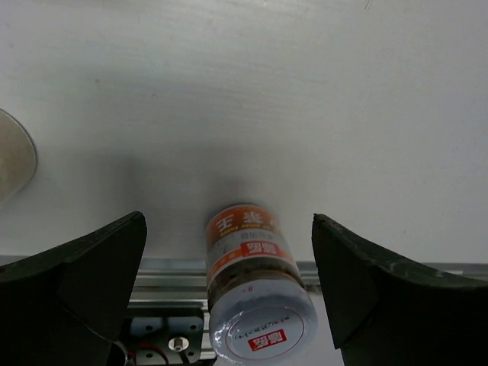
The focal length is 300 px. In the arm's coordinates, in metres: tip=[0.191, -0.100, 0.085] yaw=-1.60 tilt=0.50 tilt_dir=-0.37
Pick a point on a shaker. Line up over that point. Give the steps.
Shaker: at (255, 293)
Where the gripper would land: (213, 167)
Offset right in the image ≈ 0.013 m
Offset up in the image ≈ -0.039 m
Image right, in the arm's axes = (cos(yaw), sin(yaw)) = (cos(-1.60), sin(-1.60)) = (-0.029, -1.000)
Image up, in the arm's axes = (-sin(yaw), cos(yaw)) = (1.000, -0.029)
Move = offset right × image right + offset up × image up = 0.013 × (-0.029, -1.000) + (-0.039) × (1.000, -0.029) = (-0.039, -0.012) m
New position = tip + move = (0.191, -0.100) + (-0.039, -0.012) = (0.152, -0.112) m
Length of the move = √((-0.039)² + (-0.012)²) = 0.041 m
Already lined up (within 0.02 m)? 0.041 ≥ 0.02, so no
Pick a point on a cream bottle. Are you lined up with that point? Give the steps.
Cream bottle: at (11, 164)
Where the gripper would land: (213, 167)
Offset right in the image ≈ -0.119 m
Offset up in the image ≈ 0.019 m
Image right, in the arm's axes = (cos(yaw), sin(yaw)) = (cos(-1.60), sin(-1.60)) = (-0.029, -1.000)
Image up, in the arm's axes = (-sin(yaw), cos(yaw)) = (1.000, -0.029)
Move = offset right × image right + offset up × image up = -0.119 × (-0.029, -1.000) + 0.019 × (1.000, -0.029) = (0.022, 0.118) m
New position = tip + move = (0.191, -0.100) + (0.022, 0.118) = (0.213, 0.018) m
Length of the move = √(0.022² + 0.118²) = 0.120 m
Lined up (within 0.02 m)? 0.120 ≥ 0.02, so no
